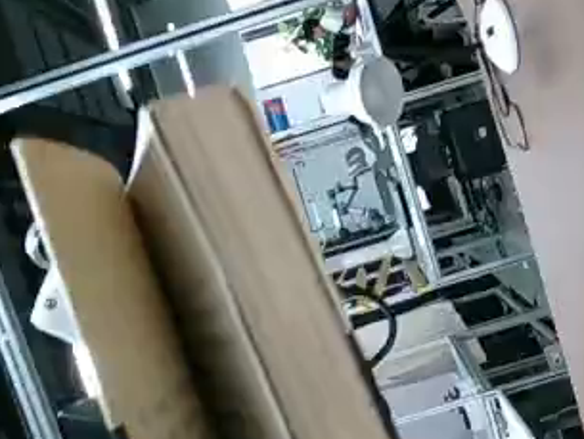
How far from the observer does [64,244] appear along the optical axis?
138mm

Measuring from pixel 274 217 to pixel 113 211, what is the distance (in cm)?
3.9

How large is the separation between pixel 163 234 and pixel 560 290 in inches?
55.88

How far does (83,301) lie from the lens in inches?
5.29

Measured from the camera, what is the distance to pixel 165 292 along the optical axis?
0.163 metres

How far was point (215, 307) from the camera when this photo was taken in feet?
0.473

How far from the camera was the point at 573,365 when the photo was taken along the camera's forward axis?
5.011 ft

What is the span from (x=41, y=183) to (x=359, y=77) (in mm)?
1064

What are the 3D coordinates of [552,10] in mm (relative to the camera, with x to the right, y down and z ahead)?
(361, -290, 1010)

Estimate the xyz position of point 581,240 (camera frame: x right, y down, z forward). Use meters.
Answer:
(0.478, 0.034, 1.186)

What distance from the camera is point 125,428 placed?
12.7 cm

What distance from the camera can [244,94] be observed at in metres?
0.155

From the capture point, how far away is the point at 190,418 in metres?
0.149

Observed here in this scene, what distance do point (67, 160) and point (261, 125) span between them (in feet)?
0.131

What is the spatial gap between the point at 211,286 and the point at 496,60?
124.9cm

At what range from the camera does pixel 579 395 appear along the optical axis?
61.07 inches

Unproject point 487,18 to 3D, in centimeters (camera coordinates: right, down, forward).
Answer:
(34.1, -35.0, 127.9)
